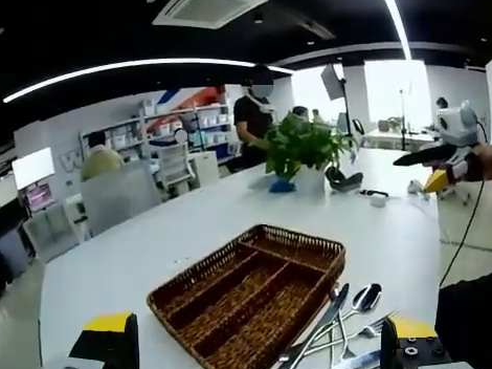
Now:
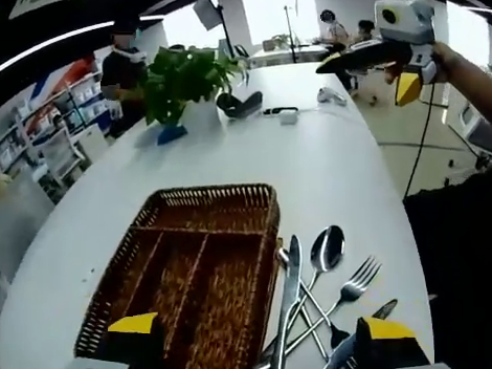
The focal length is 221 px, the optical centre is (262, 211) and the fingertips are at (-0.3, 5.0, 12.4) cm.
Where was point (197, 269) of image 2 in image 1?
[271, 281]
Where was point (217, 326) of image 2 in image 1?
[268, 320]
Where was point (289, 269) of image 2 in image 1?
[334, 302]
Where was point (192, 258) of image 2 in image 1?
[271, 273]
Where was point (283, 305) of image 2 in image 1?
[319, 322]
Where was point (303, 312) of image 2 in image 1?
[331, 332]
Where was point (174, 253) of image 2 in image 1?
[259, 268]
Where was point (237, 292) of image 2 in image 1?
[292, 305]
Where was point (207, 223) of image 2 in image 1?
[291, 255]
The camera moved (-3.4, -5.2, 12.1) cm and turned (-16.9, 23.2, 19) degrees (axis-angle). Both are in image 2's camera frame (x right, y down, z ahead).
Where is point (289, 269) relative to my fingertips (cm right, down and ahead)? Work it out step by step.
Match in image 1: (334, 302)
Lens distortion: too large to triangulate
Estimated depth ≈ 28.7 cm
Right of the camera ≈ 3.6 cm
Down from the camera ≈ 7.8 cm
From the fingertips = (right, down, depth) - fingertips = (3.6, 7.8, 28.7) - (-0.3, 5.0, 12.4) = (3.9, 2.8, 16.3) cm
Between the fingers? no
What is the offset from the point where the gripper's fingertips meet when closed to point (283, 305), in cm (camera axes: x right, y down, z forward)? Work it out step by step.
Match in image 1: (319, 322)
Lens distortion: too large to triangulate
Estimated depth ≈ 25.4 cm
Right of the camera ≈ 2.5 cm
Down from the camera ≈ 11.5 cm
From the fingertips = (right, down, depth) - fingertips = (2.5, 11.5, 25.4) - (-0.3, 5.0, 12.4) = (2.8, 6.5, 13.0) cm
Between the fingers? no
